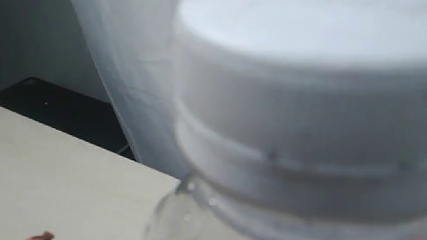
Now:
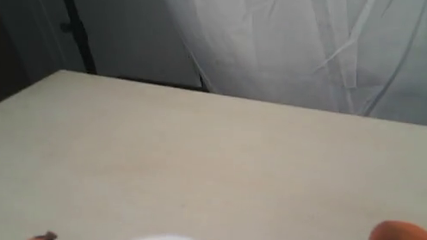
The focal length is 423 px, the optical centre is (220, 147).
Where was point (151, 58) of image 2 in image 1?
[70, 62]
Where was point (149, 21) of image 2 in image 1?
[69, 14]
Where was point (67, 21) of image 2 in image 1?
out of view
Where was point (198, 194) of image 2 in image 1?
out of view
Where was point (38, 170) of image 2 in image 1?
out of view
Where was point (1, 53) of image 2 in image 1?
out of view
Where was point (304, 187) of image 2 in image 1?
out of view
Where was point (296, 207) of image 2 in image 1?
out of view
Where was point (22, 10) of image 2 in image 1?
out of view
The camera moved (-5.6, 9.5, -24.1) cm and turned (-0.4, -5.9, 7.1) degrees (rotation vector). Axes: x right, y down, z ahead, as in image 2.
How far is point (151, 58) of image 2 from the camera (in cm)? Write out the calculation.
Match in image 1: (70, 62)
Lens distortion: small
Corrected for the turn = (70, 62) rotated by (0.4, 5.9, -7.1) degrees = (108, 78)
Disparity in x = 108 - 151 = -43 px
Pixels from centre = 108 - 220 = -112 px
Depth = (focal length * move right - pixels from centre * move ahead) / disparity = (423 * (-5.6) - (-112) * (-24.1)) / (-43) = (-2368.8 - 2699.2) / (-43) = -5068 / (-43) = 117.9 cm
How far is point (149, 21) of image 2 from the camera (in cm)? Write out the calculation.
Match in image 1: (69, 14)
Lens distortion: small
Corrected for the turn = (69, 14) rotated by (0.4, 5.9, -7.1) degrees = (101, 32)
Disparity in x = 101 - 149 = -48 px
Pixels from centre = 101 - 220 = -119 px
Depth = (focal length * move right - pixels from centre * move ahead) / disparity = (423 * (-5.6) - (-119) * (-24.1)) / (-48) = (-2368.8 - 2867.9) / (-48) = -5236.7 / (-48) = 109.1 cm
